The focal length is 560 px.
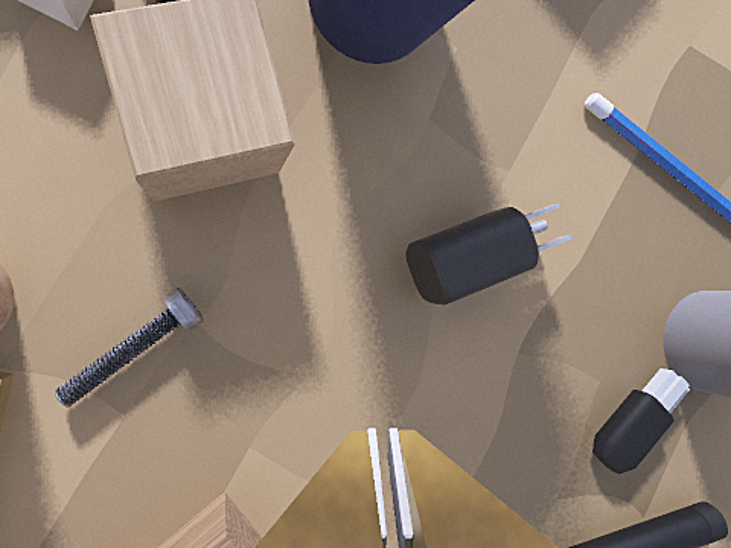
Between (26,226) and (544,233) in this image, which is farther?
(544,233)

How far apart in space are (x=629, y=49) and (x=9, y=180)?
0.255 metres

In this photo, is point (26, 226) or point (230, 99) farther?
point (26, 226)

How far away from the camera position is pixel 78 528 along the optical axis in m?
0.190

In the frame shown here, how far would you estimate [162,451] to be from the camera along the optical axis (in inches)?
7.77

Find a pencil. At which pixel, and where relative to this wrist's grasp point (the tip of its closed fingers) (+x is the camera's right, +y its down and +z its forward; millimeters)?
(670, 163), offset (126, -82, 130)

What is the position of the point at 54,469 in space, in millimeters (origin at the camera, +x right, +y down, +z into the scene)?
(-109, 69, 188)

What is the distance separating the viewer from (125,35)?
15.2 centimetres

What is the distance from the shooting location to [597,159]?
0.803 ft

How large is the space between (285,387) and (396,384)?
0.044 metres

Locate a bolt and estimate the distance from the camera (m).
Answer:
[131, 347], 0.185 m

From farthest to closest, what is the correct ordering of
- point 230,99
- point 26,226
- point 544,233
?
point 544,233
point 26,226
point 230,99

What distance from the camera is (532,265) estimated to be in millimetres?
207

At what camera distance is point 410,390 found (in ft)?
0.728

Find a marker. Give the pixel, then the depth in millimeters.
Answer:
(669,530), 236 millimeters

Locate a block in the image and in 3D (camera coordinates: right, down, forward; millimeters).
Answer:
[195,93], at (-49, -52, 156)

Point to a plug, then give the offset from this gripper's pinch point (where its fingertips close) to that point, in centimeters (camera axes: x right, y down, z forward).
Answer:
(477, 253), offset (3.6, -4.2, 8.1)

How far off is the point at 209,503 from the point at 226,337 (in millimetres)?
61

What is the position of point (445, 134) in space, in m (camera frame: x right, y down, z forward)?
(0.032, -0.056, 0.227)

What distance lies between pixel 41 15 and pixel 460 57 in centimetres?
15.8

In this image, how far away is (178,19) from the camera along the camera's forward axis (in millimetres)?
155

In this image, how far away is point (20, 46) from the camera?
186 millimetres
